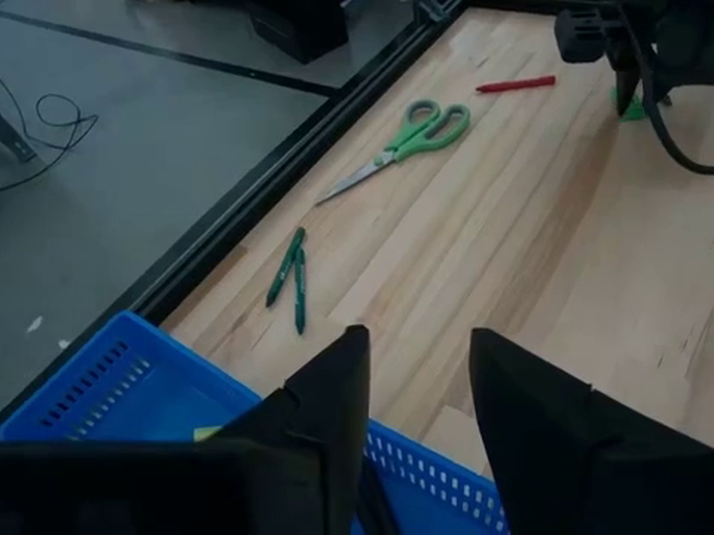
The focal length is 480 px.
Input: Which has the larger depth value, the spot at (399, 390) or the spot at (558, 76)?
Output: the spot at (558, 76)
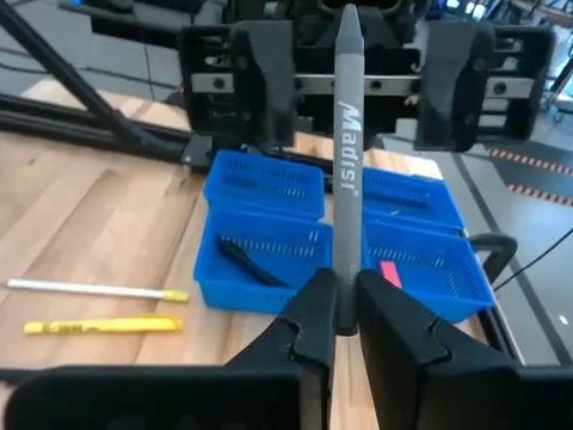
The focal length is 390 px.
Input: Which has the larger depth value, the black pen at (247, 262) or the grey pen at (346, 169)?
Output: the black pen
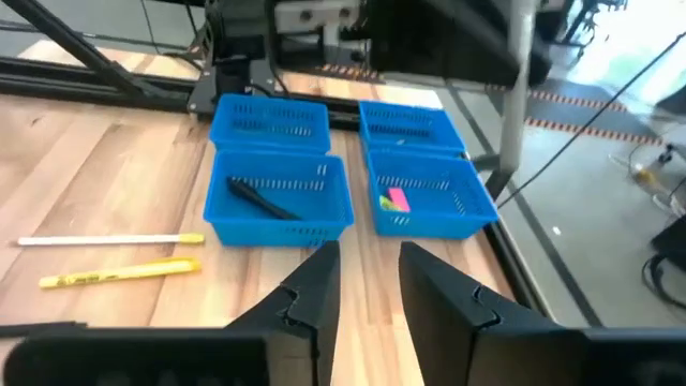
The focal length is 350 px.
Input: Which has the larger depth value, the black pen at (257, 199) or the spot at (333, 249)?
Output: the black pen at (257, 199)
